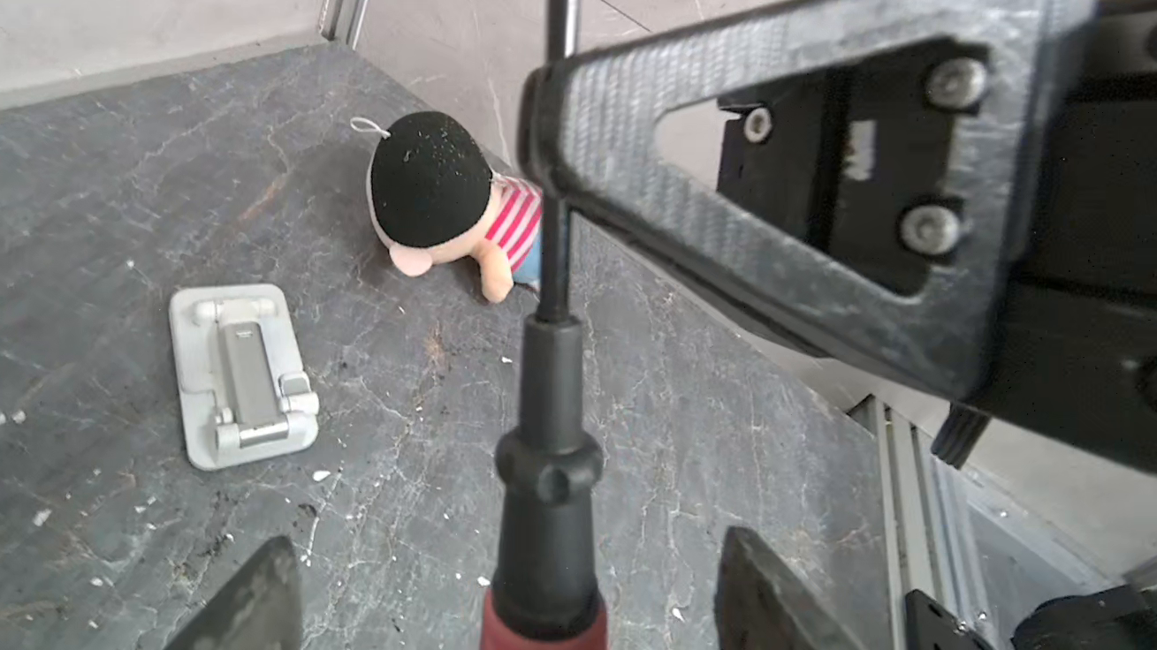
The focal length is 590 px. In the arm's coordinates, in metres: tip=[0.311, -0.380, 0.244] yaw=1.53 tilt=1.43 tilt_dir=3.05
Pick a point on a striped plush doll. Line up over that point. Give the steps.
Striped plush doll: at (450, 209)
Spot straight below the gripper: (505, 582)
Error right in the picture ≈ 0.014 m (as if seen from straight overhead; perspective puts the point's pixel left of the landing spot)
Error up in the picture ≈ 0.327 m
Picture right, in the arm's axes = (cos(yaw), sin(yaw)) = (cos(1.53), sin(1.53)) = (0.041, 0.999)
Picture up, in the arm's axes = (-sin(yaw), cos(yaw)) = (-0.999, 0.041)
Move = error right * picture right + error up * picture up = 0.014 * (0.041, 0.999) + 0.327 * (-0.999, 0.041) = (-0.326, 0.027) m
Target = tip + move = (0.311, -0.380) + (-0.326, 0.027) = (-0.015, -0.353) m
Distance to move = sqrt((-0.326)^2 + 0.027^2) = 0.327 m
Lined up before moving (within 0.02 m)? 0.327 >= 0.02, so no
